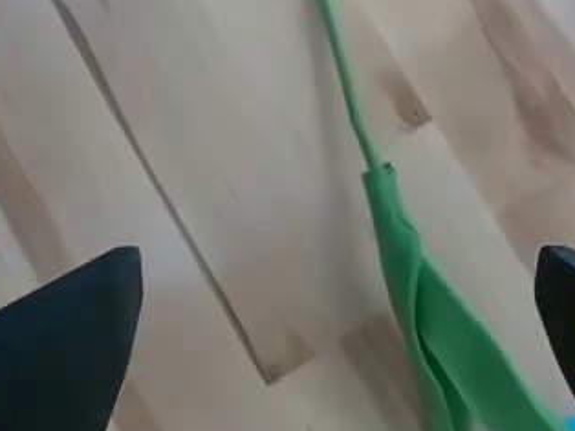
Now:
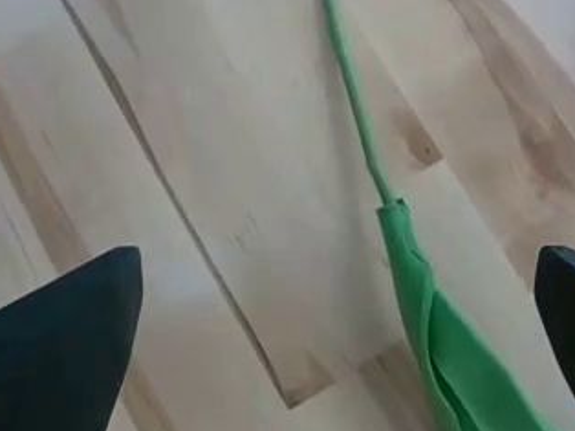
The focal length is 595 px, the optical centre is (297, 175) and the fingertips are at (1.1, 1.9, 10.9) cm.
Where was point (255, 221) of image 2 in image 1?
[232, 186]
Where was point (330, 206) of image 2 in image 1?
[313, 170]
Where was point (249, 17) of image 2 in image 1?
out of view
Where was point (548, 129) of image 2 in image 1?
[543, 92]
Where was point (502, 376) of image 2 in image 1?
[490, 348]
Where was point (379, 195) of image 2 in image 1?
[365, 158]
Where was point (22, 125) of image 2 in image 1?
out of view
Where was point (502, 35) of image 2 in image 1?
out of view
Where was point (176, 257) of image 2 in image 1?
[147, 225]
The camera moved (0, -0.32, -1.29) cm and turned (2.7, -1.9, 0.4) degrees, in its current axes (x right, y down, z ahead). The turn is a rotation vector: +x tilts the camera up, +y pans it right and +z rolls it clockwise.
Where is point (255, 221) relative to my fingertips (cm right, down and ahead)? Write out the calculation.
Match in image 1: (232, 186)
Lens distortion: small
With the camera's turn undone = (232, 186) rotated by (-2.7, 1.9, -0.4) degrees = (252, 214)
Disparity in y = 214 − 221 = -7 px, too small to triangulate
Depth by eye ≈ 20.0 cm
Right of the camera = (x − centre x) × depth ÷ focal length = (255 − 297) × 20.0 ÷ 595 = -1.4 cm
Down from the camera = (y − centre y) × depth ÷ focal length = (221 − 175) × 20.0 ÷ 595 = 1.5 cm
Offset = (right, down, depth) − fingertips = (-1.4, 1.5, 20.0) − (1.1, 1.9, 10.9) = (-2.5, -0.4, 9.1) cm
Between the fingers? no
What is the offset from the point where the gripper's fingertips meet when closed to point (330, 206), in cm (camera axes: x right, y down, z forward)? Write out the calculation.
Match in image 1: (313, 170)
Lens distortion: small
With the camera's turn undone = (313, 170) rotated by (-2.7, 1.9, -0.4) degrees = (333, 198)
Disparity in y = 198 − 206 = -8 px, too small to triangulate
Depth by eye ≈ 20.2 cm
Right of the camera = (x − centre x) × depth ÷ focal length = (330 − 297) × 20.2 ÷ 595 = 1.1 cm
Down from the camera = (y − centre y) × depth ÷ focal length = (206 − 175) × 20.2 ÷ 595 = 1.1 cm
Offset = (right, down, depth) − fingertips = (1.1, 1.1, 20.2) − (1.1, 1.9, 10.9) = (0.0, -0.8, 9.3) cm
Between the fingers? no
